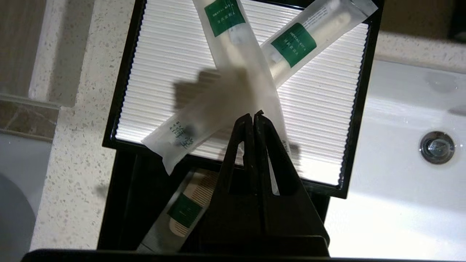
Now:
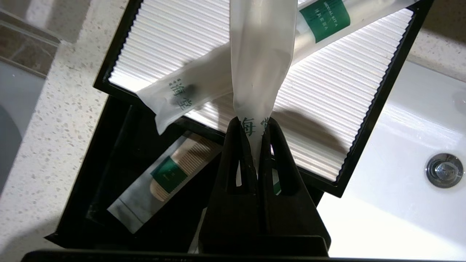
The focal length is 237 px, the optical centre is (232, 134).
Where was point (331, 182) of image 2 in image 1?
[334, 186]
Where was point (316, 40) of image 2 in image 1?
[291, 66]
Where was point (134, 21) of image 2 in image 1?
[128, 80]
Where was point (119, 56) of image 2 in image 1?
[121, 113]
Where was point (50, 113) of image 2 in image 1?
[61, 176]
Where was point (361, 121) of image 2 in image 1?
[348, 123]
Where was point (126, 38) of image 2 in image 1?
[124, 96]
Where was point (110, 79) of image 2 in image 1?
[116, 136]
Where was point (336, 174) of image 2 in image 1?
[337, 178]
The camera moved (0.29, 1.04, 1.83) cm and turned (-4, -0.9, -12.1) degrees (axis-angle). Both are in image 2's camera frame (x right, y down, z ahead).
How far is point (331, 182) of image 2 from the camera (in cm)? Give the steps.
Match in image 1: (334, 186)
Lens distortion: small
Corrected for the turn = (334, 186) rotated by (4, 0.9, 12.1) degrees = (325, 190)
Disparity in y = 190 - 182 = 8 px, too small to triangulate
Depth by eye: about 18.6 cm
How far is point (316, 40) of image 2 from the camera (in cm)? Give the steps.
Match in image 1: (291, 66)
Lens distortion: small
Corrected for the turn = (291, 66) rotated by (4, 0.9, 12.1) degrees = (311, 62)
Disparity in y = 62 - 40 = 22 px
Pixels from centre = 62 - 134 = -72 px
Depth = (focal length * move down - pixels from centre * move ahead) / disparity = (237 * 1.04 - (-72) * 1.83) / 22 = (246.48 - (-131.76)) / 22 = 378.24 / 22 = 17.2 cm
